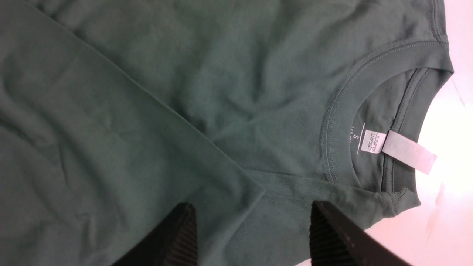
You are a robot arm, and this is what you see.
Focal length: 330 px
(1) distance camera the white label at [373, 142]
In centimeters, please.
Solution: 31.5 cm.
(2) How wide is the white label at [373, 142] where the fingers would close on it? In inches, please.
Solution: 0.8 in.
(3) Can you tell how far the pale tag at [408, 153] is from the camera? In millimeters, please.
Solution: 310 mm.
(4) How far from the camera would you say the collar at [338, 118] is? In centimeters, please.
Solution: 31.0 cm.
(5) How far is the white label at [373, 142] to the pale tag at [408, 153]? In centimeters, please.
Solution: 3.2 cm.
